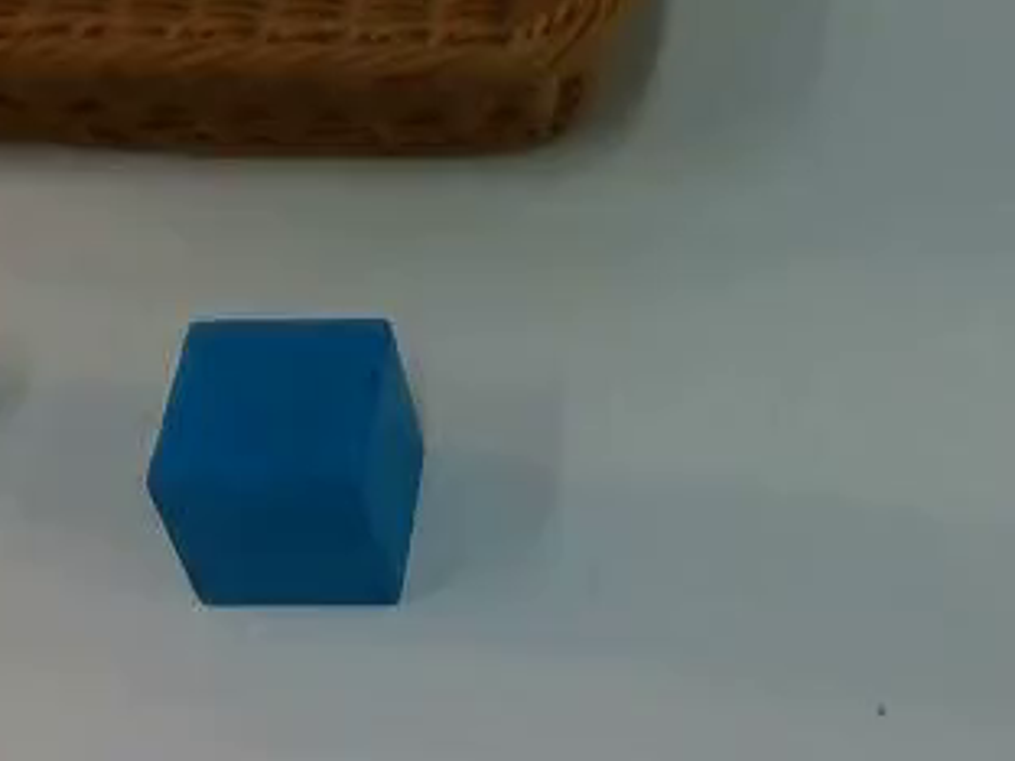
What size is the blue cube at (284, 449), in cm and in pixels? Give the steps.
True size ≈ 6.7 cm
Opposite edges: (284, 323), (284, 603)
Size in the image = 603 - 323 = 280 px
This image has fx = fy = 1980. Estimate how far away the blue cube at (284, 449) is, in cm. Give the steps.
Depth = focal length * true size / size in the image = 1980 * 6.7 / 280 = 47.4 cm
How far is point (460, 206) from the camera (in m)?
0.56
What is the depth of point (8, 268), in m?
0.56
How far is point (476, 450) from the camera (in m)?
0.50
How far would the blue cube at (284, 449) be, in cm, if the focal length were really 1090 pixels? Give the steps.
Depth = focal length * true size / size in the image = 1090 * 6.7 / 280 = 26.1 cm
